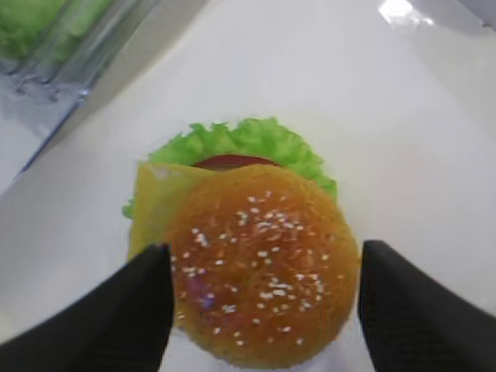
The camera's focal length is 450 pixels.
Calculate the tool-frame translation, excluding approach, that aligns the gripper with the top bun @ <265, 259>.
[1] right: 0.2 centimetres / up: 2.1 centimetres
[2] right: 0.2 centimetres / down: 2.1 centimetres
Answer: 2
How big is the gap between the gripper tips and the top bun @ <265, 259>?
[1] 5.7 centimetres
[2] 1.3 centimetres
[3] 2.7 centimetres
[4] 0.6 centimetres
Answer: 1
